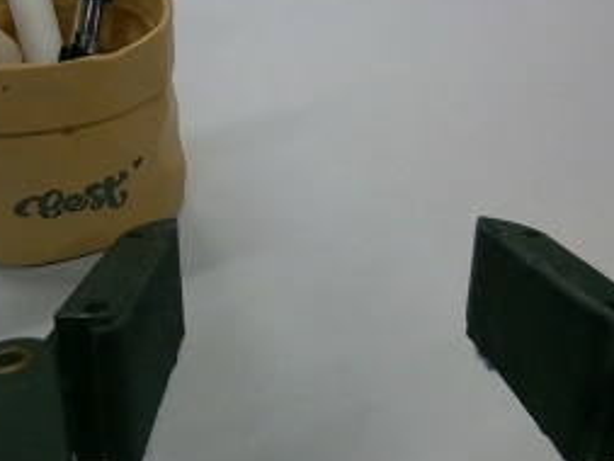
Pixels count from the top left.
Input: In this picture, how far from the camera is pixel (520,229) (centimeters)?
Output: 9.6 cm
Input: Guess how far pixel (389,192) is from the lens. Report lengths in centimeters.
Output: 22.1 cm
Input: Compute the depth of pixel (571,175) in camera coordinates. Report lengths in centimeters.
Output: 24.1 cm
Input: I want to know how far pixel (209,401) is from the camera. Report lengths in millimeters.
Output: 154 mm
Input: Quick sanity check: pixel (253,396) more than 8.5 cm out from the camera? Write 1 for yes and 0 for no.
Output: 1
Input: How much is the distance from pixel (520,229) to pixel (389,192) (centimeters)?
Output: 12.6 cm
